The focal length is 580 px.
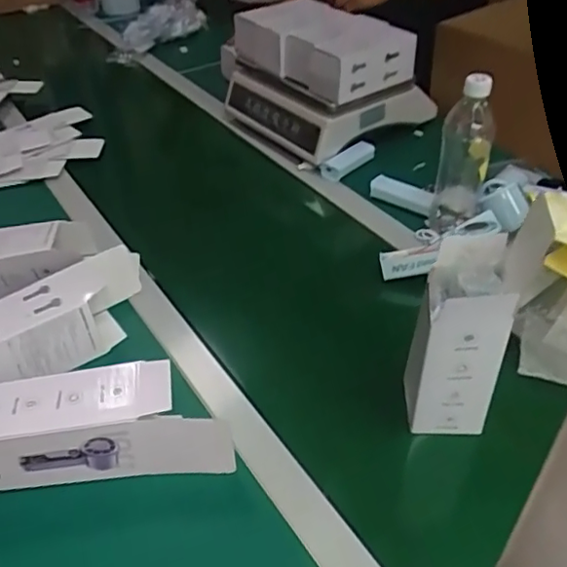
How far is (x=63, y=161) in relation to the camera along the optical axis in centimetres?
103.2

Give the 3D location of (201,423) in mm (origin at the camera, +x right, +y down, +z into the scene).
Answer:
(-75, 127, 530)

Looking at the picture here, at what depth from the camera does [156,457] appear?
0.550 m

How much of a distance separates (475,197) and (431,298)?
327mm

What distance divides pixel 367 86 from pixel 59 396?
682mm

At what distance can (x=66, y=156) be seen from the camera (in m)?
1.042

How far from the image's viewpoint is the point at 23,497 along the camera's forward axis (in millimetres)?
554

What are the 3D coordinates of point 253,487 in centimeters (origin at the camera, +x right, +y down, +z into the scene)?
(-2.8, 19.3, 55.2)

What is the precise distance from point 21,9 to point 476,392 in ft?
5.401

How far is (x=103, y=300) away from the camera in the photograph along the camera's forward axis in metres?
0.724

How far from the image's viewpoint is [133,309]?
0.767 metres

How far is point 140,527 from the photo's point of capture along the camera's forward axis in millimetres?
535

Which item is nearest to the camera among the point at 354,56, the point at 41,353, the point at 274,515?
the point at 274,515

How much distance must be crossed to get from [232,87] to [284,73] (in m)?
0.167

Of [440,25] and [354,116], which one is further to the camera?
[440,25]

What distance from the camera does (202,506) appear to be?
546mm

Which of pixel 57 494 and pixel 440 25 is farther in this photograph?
pixel 440 25

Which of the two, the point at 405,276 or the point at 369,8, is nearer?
the point at 405,276

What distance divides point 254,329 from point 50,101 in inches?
27.00

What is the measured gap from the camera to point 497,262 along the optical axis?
53.2 cm

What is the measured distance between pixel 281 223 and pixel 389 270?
47.9cm

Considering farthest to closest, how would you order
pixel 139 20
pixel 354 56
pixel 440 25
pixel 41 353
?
pixel 139 20, pixel 440 25, pixel 354 56, pixel 41 353

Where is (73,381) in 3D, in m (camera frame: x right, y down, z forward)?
(-0.203, 0.095, 0.565)
